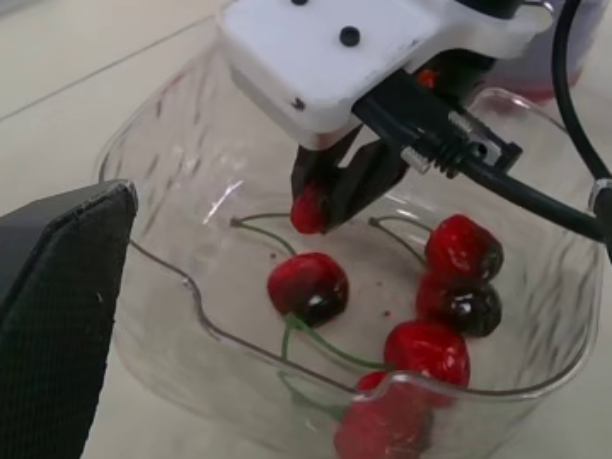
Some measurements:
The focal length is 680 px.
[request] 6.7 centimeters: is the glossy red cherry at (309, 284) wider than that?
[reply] No.
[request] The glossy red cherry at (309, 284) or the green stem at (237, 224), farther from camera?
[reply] The green stem.
